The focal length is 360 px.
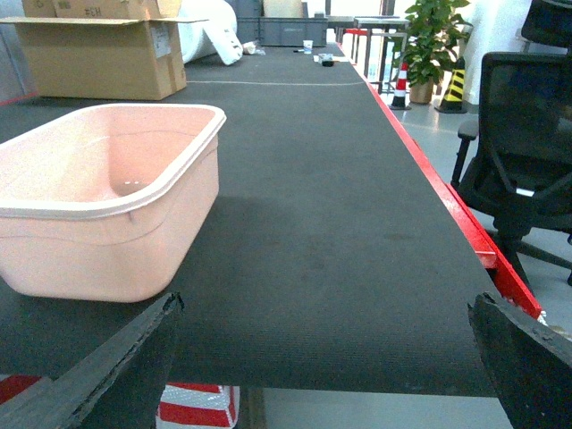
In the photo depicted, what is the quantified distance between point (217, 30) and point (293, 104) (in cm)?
102.2

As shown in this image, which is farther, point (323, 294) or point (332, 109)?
point (332, 109)

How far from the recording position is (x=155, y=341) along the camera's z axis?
8.3 cm

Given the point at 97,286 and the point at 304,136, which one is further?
the point at 304,136

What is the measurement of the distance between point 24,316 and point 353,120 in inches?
35.58

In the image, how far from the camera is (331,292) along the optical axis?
0.420 m

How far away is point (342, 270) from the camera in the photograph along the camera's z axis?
17.85 inches

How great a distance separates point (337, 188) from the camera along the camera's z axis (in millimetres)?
660

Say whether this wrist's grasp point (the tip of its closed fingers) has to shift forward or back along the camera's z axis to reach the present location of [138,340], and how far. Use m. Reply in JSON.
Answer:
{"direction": "back", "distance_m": 0.023}

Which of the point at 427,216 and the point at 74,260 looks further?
the point at 427,216

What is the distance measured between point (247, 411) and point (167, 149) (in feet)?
2.860

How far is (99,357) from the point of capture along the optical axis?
0.073 metres

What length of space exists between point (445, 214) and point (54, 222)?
525 mm

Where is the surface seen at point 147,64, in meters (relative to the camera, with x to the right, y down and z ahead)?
(-0.473, -0.526, 1.180)

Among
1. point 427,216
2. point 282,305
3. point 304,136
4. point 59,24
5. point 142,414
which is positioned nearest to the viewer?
point 142,414

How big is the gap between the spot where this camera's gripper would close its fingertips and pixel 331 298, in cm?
32.0

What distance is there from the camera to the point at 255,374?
0.364 metres

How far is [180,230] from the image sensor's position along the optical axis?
421 millimetres

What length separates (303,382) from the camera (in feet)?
1.190

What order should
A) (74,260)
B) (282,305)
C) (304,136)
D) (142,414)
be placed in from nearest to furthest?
(142,414)
(74,260)
(282,305)
(304,136)

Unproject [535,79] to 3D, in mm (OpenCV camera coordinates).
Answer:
(829, -491, 1203)

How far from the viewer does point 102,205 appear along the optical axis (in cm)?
29.3

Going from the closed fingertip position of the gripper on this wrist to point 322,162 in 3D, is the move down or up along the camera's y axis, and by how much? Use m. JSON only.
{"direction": "up", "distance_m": 0.155}

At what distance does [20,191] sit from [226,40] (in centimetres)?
181.8

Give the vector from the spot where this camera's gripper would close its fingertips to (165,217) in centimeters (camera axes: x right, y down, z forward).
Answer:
(-13.7, -2.9, 26.8)

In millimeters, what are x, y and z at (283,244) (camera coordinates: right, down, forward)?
(-10, 29, 502)

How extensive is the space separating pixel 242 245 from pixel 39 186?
271 mm
